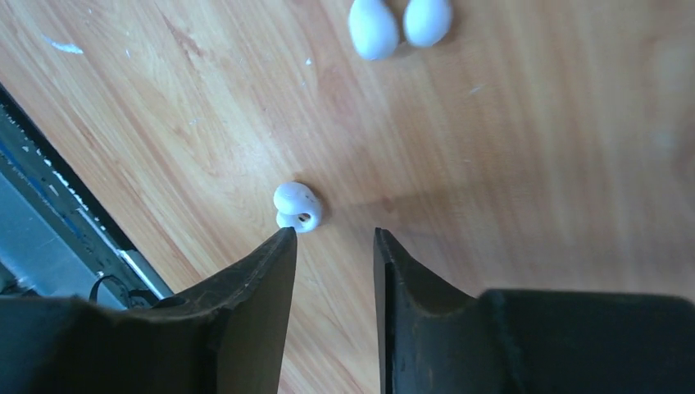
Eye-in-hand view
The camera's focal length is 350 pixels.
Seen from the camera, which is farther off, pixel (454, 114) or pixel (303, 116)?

Pixel (303, 116)

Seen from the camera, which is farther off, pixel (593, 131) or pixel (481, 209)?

Pixel (481, 209)

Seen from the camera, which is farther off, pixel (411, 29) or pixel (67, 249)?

Pixel (67, 249)

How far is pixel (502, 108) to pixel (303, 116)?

75 millimetres

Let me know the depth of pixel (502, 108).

106 millimetres

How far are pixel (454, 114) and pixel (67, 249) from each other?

467 millimetres

